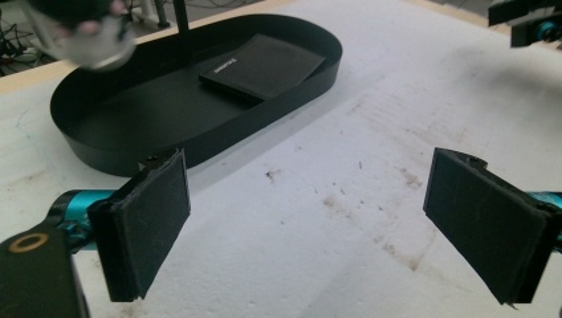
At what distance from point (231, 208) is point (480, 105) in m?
0.320

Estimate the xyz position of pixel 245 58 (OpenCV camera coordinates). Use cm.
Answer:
(-4.0, -11.7, 33.7)

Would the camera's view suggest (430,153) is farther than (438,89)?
No

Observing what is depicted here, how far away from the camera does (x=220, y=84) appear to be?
11.58 inches

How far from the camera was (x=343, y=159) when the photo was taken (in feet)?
0.818

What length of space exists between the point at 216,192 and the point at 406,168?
16.1 cm

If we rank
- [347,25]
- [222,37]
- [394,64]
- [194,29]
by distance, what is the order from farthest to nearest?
[347,25] > [394,64] > [222,37] > [194,29]

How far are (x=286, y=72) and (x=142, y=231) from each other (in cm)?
27.5

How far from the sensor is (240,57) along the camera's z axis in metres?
0.337

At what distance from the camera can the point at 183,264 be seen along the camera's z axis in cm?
17.3

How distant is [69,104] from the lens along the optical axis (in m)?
0.251

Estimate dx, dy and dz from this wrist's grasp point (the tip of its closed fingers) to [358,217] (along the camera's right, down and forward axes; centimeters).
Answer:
(4.6, 3.7, 9.5)

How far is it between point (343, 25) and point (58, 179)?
0.468 m

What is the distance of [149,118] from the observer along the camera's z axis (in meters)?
0.263

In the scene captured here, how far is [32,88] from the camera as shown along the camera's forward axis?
0.952 feet

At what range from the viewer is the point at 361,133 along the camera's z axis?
279 mm

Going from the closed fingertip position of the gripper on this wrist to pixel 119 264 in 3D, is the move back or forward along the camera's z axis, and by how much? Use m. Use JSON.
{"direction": "back", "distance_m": 0.046}

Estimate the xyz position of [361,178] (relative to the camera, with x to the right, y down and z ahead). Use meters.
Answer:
(0.067, 0.016, 0.236)

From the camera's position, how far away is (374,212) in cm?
21.2

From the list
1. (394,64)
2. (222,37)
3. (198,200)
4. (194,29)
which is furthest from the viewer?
(394,64)

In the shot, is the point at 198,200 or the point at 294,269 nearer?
the point at 294,269

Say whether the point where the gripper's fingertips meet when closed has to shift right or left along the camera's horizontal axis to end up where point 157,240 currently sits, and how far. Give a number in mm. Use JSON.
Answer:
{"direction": "left", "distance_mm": 45}

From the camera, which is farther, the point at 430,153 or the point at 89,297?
the point at 430,153

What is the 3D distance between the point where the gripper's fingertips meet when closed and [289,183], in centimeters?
11.4

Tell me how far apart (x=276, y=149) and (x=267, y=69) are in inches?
4.56

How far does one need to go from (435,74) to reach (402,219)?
0.891ft

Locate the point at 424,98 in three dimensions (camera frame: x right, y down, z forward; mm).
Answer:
(173, -71, 341)
